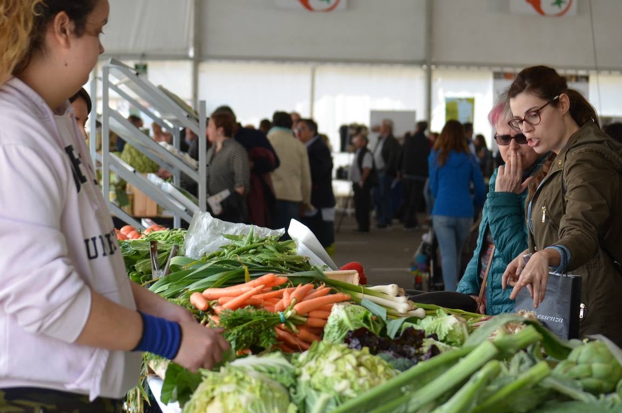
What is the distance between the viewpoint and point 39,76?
1418mm

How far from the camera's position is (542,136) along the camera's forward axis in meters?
2.83

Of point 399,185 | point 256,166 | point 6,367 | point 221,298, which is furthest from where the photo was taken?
point 399,185

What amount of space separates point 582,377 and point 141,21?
1401cm

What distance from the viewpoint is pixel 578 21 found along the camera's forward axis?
15439mm

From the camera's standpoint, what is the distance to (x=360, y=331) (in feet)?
6.23

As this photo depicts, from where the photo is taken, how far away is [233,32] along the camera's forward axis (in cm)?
1471

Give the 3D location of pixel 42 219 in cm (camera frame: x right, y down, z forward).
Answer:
(-45, 2, 129)

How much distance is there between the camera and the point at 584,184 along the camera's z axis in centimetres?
262

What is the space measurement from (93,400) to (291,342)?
2.71 feet

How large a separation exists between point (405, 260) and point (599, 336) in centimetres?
887

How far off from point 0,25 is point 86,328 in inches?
21.4

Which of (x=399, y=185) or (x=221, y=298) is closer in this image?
(x=221, y=298)

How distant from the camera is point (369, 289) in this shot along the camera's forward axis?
2653mm

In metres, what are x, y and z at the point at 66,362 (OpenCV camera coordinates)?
(-0.43, 0.28, 1.38)

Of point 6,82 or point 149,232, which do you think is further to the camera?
point 149,232

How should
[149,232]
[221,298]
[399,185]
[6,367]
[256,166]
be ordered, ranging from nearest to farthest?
[6,367] < [221,298] < [149,232] < [256,166] < [399,185]

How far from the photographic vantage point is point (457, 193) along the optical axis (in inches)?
273

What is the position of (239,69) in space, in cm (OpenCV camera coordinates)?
(-137, -262, 1500)

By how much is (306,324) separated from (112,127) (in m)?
3.40

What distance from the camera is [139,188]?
16.8ft

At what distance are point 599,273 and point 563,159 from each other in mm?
411

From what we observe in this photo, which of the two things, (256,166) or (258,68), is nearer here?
(256,166)
